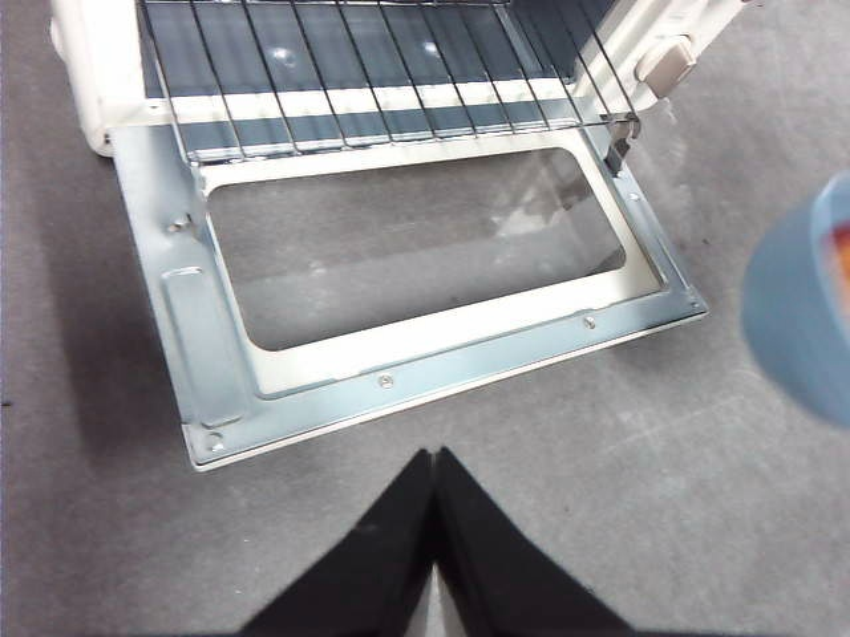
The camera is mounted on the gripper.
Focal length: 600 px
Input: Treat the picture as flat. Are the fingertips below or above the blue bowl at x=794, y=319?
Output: below
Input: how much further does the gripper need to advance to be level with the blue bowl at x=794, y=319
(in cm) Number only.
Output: 15.6
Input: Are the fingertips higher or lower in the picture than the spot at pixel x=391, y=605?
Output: higher
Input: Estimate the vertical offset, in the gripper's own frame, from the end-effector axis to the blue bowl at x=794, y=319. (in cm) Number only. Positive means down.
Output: 2.7
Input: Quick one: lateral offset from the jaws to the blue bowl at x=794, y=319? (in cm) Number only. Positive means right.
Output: 16.4
